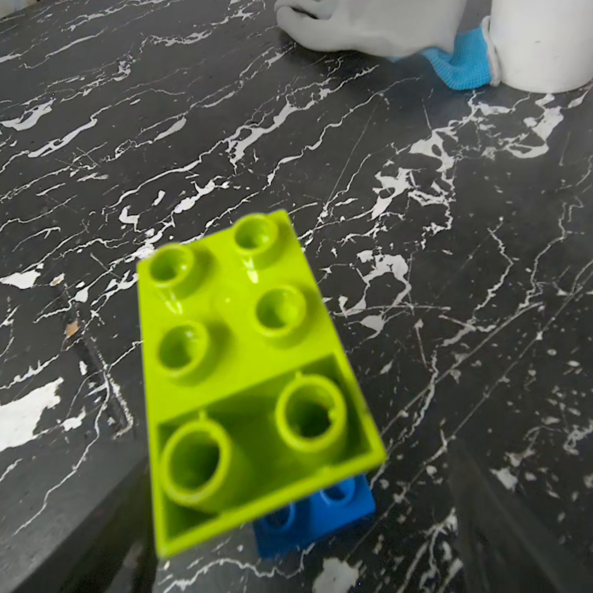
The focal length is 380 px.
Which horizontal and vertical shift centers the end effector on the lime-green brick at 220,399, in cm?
1.5 centimetres left, then 4.2 centimetres up
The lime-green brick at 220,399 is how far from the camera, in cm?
6.0 centimetres
